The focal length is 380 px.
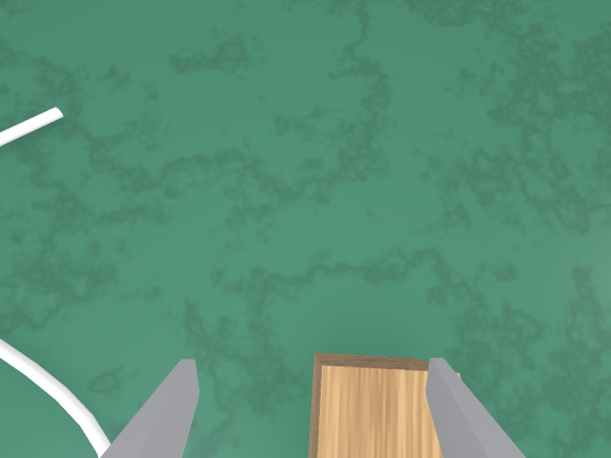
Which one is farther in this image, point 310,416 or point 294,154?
point 294,154

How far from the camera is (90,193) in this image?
0.169 meters

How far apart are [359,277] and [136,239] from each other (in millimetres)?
98

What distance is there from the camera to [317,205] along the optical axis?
17.1 centimetres

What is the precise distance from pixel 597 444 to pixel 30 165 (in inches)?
10.59

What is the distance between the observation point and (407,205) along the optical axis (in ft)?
0.565

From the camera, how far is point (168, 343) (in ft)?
0.510

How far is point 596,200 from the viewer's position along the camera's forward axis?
0.176m

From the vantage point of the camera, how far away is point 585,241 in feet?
0.561

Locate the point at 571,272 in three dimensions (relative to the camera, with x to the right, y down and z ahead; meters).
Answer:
(0.121, 0.020, 0.168)

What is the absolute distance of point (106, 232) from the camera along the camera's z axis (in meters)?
0.165

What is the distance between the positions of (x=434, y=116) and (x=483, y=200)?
0.047 m

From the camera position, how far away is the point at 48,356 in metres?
0.153

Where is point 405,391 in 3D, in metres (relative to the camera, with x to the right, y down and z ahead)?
(0.030, 0.049, 0.114)

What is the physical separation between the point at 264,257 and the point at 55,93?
125 mm
